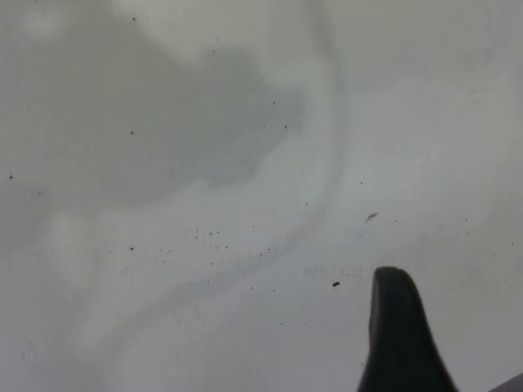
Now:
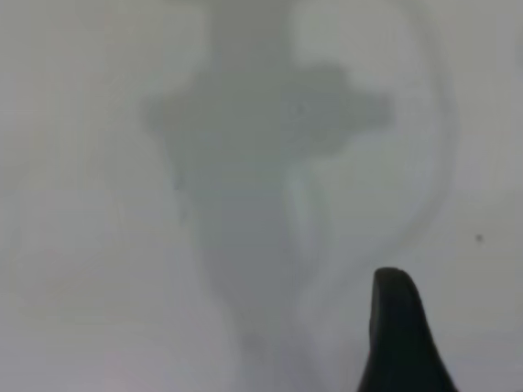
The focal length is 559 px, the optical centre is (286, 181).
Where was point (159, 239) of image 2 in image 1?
out of view
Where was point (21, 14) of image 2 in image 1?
out of view
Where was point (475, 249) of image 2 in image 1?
[333, 293]
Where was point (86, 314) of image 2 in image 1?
out of view
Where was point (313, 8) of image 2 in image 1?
out of view
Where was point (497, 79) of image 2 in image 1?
[320, 64]
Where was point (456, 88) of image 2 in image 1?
[264, 89]
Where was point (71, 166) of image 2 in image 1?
out of view
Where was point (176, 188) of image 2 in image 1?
out of view
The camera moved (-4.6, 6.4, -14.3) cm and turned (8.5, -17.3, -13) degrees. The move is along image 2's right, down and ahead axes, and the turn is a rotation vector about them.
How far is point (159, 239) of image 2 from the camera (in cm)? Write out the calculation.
In image 1: out of view, so can't triangulate
Estimated depth ≈ 40.3 cm
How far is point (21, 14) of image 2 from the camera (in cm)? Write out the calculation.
In image 1: out of view, so can't triangulate
Estimated depth ≈ 35.8 cm
